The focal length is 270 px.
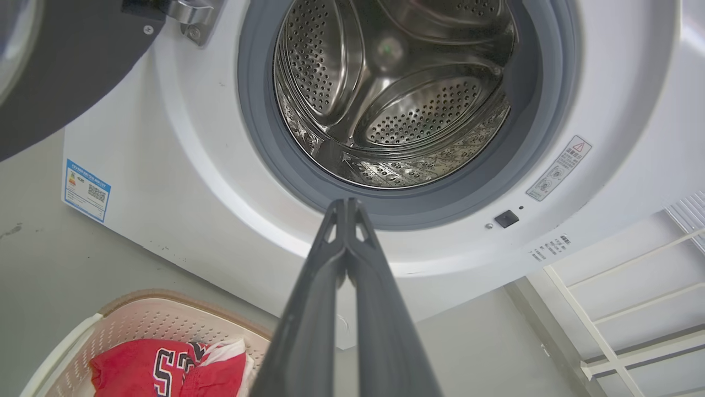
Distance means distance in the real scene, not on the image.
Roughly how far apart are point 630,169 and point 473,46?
414 millimetres

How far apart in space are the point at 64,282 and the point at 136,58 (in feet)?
1.29

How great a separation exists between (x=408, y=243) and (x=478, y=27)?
471 millimetres

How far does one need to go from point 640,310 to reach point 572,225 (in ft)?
7.39

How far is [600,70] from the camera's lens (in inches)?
9.28

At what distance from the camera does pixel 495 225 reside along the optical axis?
1.166 feet

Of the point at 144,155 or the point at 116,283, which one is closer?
the point at 144,155

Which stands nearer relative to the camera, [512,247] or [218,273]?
[512,247]

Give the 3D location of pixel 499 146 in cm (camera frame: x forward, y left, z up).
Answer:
(34.0, -18.8, 5.7)

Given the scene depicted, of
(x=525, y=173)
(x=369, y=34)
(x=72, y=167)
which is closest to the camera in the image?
(x=525, y=173)

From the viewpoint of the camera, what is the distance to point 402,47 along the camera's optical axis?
0.58m

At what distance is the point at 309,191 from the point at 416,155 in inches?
16.33

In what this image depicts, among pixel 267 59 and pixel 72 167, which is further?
pixel 72 167

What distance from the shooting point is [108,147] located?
0.34 metres

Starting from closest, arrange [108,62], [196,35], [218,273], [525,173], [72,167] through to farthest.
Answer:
1. [108,62]
2. [196,35]
3. [525,173]
4. [72,167]
5. [218,273]

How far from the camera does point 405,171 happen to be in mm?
671

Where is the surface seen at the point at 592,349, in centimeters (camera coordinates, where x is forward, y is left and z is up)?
(171.0, -160.7, -105.0)

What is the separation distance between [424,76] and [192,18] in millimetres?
501

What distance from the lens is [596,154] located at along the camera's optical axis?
0.917 feet

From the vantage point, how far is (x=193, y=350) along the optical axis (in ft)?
1.24

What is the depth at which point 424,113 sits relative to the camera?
0.67m

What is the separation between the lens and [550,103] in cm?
25.7

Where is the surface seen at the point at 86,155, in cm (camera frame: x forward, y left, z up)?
(35.3, 35.7, 4.9)
